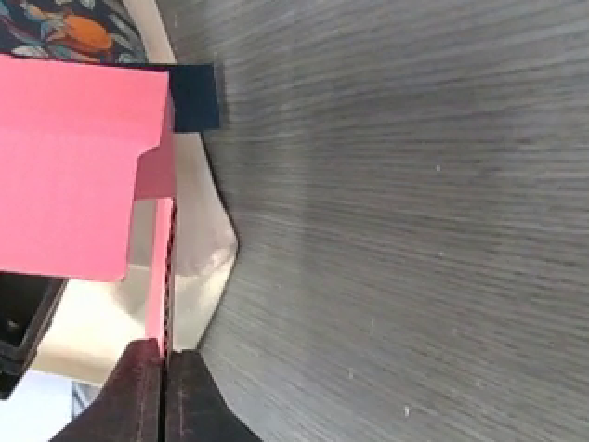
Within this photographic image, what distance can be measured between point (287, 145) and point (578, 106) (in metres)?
0.150

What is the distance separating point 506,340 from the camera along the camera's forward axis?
203 mm

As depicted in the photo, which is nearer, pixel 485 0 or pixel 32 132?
pixel 32 132

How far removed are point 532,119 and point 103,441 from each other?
0.148 m

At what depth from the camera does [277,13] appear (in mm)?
328

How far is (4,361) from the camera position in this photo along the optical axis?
0.766ft

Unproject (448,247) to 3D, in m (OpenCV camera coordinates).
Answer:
(0.044, 0.008, 0.224)

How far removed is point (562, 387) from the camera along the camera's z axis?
186 mm

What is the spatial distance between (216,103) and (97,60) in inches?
3.14

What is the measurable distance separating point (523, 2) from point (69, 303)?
261 mm

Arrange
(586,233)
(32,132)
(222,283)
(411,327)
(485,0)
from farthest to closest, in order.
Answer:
(222,283)
(411,327)
(485,0)
(586,233)
(32,132)

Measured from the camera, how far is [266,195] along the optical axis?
0.335 m

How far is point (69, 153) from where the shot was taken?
125 millimetres

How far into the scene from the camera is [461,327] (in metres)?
0.218

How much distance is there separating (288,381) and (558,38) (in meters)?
0.179

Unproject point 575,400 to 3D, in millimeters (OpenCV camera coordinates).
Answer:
(66, 43, 182)

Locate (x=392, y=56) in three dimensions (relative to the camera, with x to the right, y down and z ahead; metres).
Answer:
(0.031, -0.054, 0.251)

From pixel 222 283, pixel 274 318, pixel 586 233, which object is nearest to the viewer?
pixel 586 233

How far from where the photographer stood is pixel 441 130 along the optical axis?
0.229 metres

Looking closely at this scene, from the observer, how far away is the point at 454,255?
22.3 cm

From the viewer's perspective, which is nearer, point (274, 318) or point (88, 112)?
point (88, 112)

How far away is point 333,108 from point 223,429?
0.203 meters

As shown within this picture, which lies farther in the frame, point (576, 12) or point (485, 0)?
point (485, 0)
